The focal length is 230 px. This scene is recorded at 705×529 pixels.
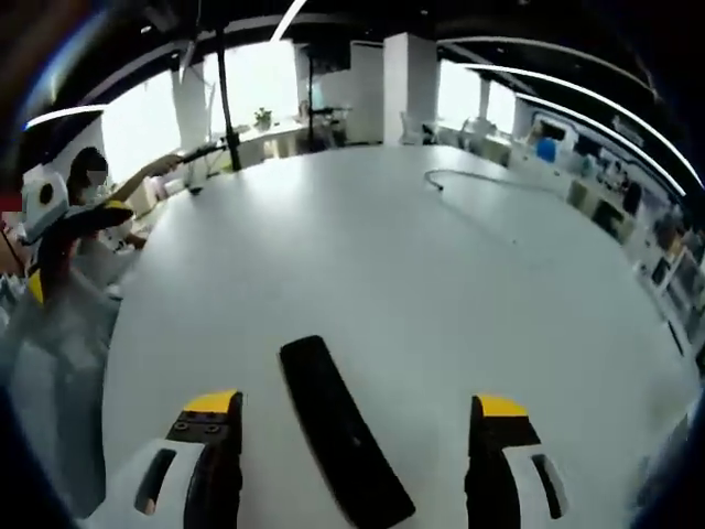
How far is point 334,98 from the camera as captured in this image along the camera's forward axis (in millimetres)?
2794

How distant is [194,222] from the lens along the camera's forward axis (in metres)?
0.369

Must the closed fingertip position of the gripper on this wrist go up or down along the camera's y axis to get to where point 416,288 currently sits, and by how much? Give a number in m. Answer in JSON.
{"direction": "up", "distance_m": 0.050}

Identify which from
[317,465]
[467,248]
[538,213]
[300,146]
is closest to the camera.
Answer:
[317,465]

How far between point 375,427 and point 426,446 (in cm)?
3.9

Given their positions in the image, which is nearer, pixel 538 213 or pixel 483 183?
pixel 538 213

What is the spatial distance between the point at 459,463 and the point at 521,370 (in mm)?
100

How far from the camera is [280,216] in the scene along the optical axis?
355 mm

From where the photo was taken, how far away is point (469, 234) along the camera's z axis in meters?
0.314

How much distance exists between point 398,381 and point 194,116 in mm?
3556

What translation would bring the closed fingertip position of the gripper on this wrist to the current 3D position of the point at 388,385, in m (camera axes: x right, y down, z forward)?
(0.014, 0.021, 0.033)

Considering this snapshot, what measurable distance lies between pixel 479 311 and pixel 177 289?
35.1 cm

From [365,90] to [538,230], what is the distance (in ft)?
12.790

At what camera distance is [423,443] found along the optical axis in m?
0.125

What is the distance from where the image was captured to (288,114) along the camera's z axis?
8.616 feet

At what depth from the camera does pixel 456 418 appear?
0.447 ft

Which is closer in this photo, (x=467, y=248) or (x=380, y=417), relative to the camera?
(x=380, y=417)

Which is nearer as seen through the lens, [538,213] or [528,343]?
[528,343]

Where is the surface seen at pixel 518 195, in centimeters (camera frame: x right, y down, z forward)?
(43.8, -23.2, 47.6)

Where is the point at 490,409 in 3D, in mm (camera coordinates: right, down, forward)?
(60, 56, 78)

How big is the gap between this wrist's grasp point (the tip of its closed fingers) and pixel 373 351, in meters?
0.055

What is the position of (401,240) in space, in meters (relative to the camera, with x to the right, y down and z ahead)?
(0.062, -0.055, 0.297)

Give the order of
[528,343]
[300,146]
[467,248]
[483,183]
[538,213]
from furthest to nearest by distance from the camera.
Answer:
[300,146] > [483,183] > [538,213] > [467,248] > [528,343]

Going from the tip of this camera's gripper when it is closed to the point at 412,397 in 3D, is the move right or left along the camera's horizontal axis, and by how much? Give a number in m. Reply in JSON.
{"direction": "right", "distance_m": 0.031}

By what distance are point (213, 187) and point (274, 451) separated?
648 millimetres

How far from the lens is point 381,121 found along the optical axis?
3.183 meters

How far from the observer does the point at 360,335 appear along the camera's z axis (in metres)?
0.193
